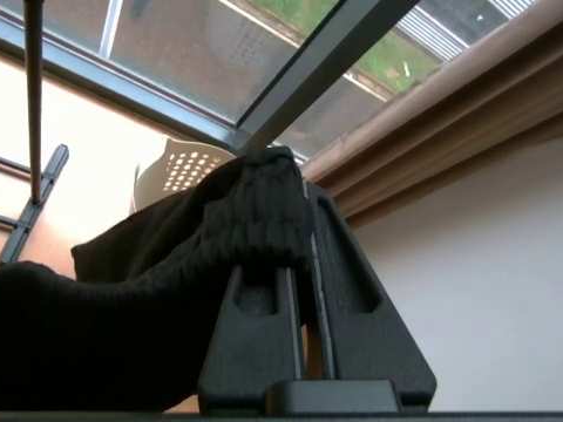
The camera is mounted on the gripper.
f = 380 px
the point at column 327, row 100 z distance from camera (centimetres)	123
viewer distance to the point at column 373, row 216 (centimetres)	131
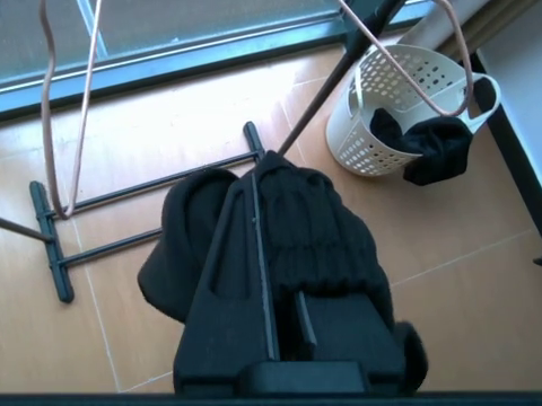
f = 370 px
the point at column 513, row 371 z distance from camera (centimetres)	137
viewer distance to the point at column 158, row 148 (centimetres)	125
